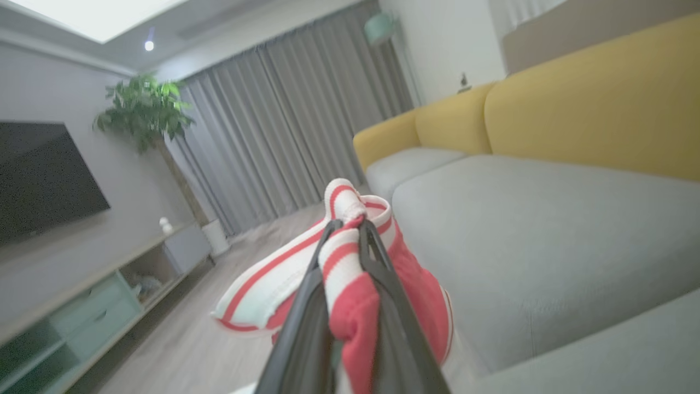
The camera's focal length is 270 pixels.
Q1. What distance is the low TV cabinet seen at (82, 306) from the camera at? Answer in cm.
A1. 137.7 centimeters, roughly.

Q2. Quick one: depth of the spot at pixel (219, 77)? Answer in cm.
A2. I'd say 327.6 centimeters.

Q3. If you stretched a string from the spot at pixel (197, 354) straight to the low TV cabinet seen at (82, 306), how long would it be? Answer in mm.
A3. The distance is about 708 millimeters.

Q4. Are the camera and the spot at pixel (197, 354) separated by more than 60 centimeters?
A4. Yep.

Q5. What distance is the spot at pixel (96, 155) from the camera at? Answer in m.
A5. It's 2.204 meters away.

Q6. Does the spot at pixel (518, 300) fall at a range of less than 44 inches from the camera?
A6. Yep.

